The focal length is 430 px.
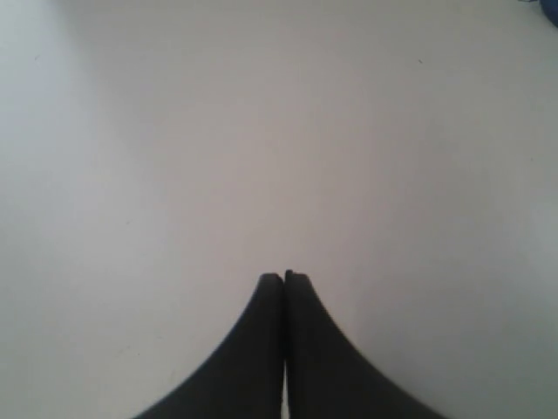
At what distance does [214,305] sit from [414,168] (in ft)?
0.525

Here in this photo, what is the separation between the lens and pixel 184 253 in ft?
0.840

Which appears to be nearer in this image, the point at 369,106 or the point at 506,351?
the point at 506,351

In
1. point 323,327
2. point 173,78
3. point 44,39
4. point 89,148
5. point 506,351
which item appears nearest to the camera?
point 323,327

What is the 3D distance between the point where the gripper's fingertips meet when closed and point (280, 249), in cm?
13.4

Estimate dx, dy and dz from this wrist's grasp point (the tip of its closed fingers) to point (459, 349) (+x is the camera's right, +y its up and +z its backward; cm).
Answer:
(8.5, -4.4, -8.8)

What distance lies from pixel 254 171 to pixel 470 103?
0.582 feet

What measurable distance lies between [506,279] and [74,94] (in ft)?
1.187

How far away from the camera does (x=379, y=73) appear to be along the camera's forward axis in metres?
0.374

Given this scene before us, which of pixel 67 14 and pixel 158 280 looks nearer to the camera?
pixel 158 280

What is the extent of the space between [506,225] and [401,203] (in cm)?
6.0

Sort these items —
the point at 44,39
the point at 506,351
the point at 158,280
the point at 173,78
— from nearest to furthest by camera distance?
the point at 506,351
the point at 158,280
the point at 173,78
the point at 44,39

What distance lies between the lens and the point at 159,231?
10.59 inches

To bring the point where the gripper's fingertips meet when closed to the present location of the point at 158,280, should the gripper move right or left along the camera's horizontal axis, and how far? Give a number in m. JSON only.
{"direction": "left", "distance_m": 0.069}

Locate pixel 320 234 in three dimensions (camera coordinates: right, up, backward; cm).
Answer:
(2.6, -2.7, -25.9)

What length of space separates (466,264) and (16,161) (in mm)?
318

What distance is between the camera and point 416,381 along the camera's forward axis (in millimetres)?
199

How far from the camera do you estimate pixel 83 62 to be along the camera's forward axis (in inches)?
16.57

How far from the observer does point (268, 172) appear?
0.979 ft

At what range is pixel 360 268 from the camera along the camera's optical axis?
0.791ft

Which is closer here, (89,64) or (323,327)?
(323,327)

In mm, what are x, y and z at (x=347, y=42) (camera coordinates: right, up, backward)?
(67, 142, -414)

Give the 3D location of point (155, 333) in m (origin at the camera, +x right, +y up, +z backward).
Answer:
(-0.063, -0.074, -0.223)

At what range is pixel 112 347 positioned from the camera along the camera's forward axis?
0.220 m

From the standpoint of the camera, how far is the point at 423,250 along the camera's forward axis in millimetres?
246

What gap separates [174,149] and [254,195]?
3.11 inches

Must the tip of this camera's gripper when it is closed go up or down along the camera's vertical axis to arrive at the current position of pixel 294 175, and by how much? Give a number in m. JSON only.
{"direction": "up", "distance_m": 0.042}
